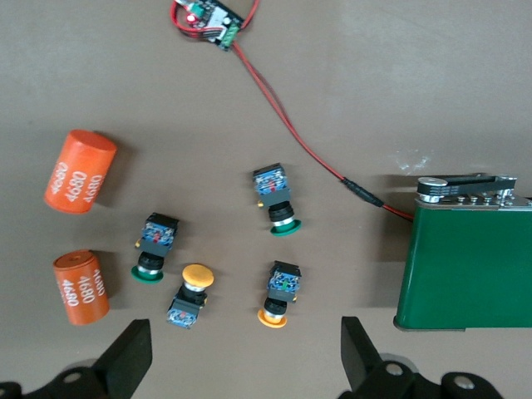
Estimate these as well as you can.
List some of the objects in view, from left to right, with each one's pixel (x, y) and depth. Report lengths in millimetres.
- orange cylinder: [81, 285]; 373 mm
- orange cylinder: [85, 159]; 322 mm
- small circuit board: [206, 13]; 311 mm
- green metal battery: [469, 263]; 348 mm

